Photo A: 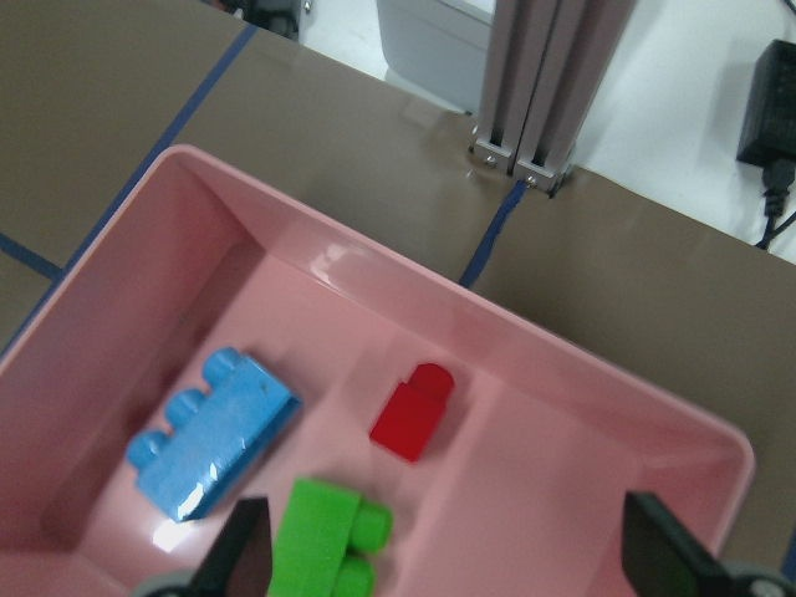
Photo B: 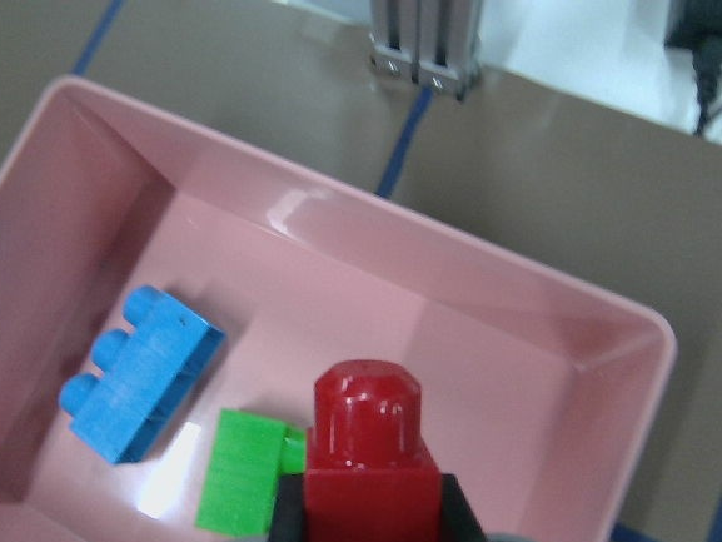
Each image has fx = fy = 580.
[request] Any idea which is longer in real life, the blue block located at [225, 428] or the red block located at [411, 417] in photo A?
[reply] The blue block
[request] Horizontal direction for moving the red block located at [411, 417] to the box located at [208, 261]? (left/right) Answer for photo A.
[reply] Left
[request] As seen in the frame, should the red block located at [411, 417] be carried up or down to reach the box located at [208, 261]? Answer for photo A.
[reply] Up
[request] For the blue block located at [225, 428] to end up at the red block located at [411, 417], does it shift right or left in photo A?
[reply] Right
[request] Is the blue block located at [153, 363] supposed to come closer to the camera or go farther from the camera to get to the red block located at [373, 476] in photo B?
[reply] Closer
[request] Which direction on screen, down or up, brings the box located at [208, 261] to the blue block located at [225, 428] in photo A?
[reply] Down
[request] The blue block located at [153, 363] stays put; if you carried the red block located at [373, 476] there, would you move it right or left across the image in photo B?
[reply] Left
